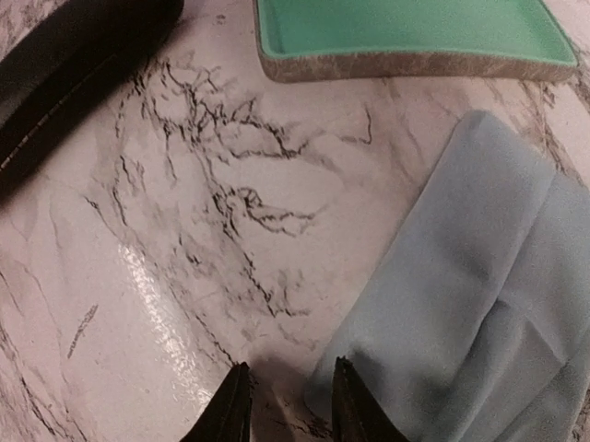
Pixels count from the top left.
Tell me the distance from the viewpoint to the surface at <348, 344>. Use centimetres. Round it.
About 10cm from the camera.

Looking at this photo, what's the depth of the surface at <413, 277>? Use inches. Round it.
Roughly 4in.

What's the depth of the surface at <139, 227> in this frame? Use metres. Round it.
The surface at <139, 227> sits about 0.11m away.

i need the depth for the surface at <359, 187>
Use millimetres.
Depth: 109mm.

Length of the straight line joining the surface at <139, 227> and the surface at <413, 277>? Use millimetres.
I get 99mm.

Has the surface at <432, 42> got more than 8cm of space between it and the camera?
yes

